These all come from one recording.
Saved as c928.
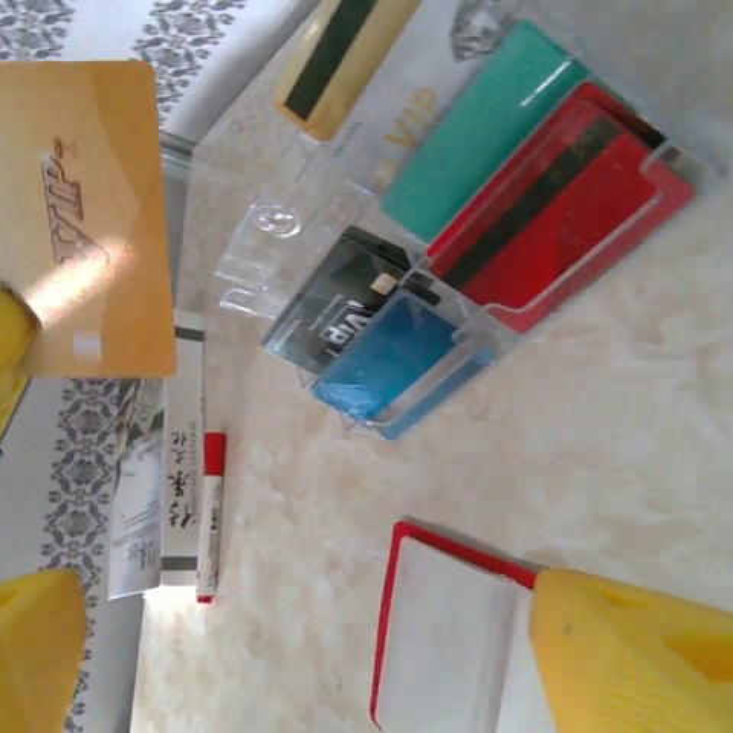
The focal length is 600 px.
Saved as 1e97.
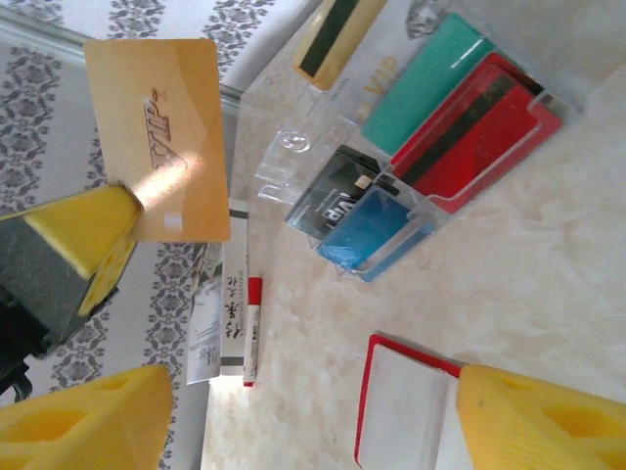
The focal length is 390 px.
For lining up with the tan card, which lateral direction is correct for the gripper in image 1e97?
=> Left
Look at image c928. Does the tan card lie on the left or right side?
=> Left
